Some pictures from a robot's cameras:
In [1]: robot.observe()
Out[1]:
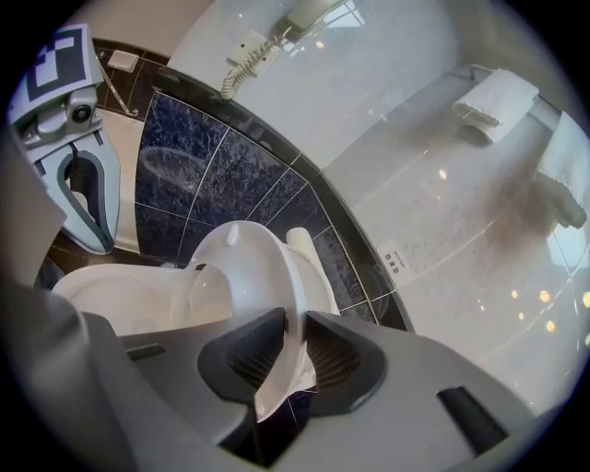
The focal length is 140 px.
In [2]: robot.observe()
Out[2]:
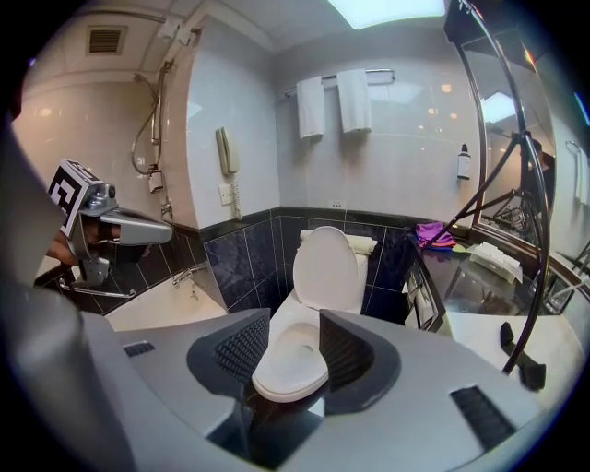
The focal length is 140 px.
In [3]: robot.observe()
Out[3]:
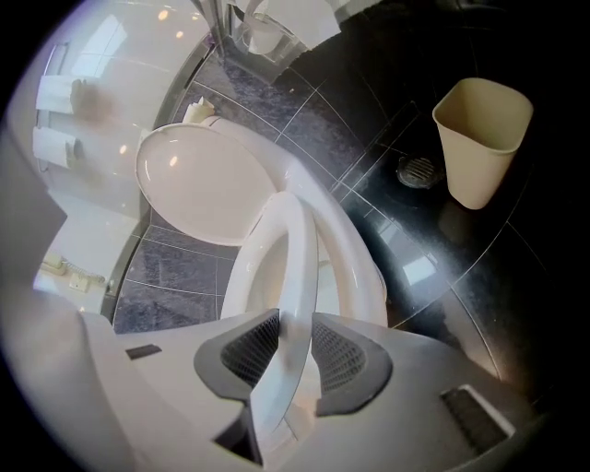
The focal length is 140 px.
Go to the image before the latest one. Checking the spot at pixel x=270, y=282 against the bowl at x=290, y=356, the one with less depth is the bowl at x=290, y=356.
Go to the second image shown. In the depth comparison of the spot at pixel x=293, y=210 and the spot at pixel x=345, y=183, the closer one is the spot at pixel x=345, y=183.
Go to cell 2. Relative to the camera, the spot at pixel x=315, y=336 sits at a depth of 67.9 cm.
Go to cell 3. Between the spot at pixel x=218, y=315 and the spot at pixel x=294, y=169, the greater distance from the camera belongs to the spot at pixel x=218, y=315.
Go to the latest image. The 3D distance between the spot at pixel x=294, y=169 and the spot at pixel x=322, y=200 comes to 19.1 cm.
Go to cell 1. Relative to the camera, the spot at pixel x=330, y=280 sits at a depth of 37.3 cm.
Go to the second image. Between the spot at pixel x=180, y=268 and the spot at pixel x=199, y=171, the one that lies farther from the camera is the spot at pixel x=180, y=268.
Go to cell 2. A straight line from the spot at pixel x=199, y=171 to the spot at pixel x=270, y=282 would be 83.5 cm long.
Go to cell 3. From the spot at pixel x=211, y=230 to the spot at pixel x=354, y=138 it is 75.7 cm.
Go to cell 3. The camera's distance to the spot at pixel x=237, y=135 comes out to 29.6 cm.
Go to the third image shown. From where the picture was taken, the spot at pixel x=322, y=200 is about 26.6 cm away.
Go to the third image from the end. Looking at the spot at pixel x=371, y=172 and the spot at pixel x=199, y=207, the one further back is the spot at pixel x=199, y=207.
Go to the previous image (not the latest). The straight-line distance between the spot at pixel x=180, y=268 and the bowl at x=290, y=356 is 116.6 cm.
